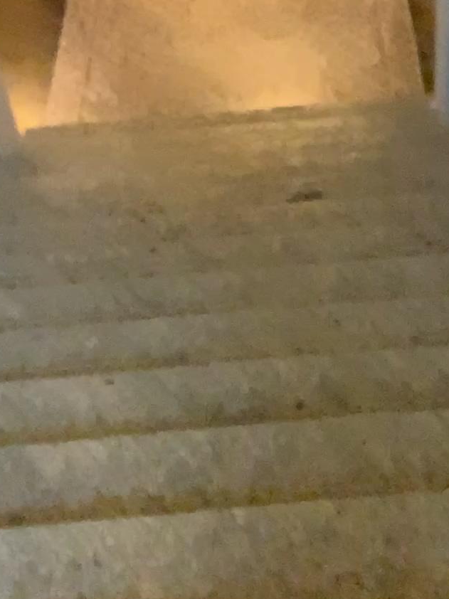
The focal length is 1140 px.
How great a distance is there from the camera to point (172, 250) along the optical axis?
4147 mm

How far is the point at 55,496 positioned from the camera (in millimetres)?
2674

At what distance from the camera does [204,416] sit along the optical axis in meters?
2.96

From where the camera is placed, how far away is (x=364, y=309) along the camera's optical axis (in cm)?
350

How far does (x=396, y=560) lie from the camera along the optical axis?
2295 mm

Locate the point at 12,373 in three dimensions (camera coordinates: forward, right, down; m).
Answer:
(3.32, -0.60, 0.21)

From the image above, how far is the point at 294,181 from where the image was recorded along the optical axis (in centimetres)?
483

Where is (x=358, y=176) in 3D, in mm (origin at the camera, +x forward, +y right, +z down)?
(4820, 572, -523)

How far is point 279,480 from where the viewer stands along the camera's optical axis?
263cm

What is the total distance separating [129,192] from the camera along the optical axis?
16.0ft

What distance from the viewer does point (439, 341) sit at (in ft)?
10.6
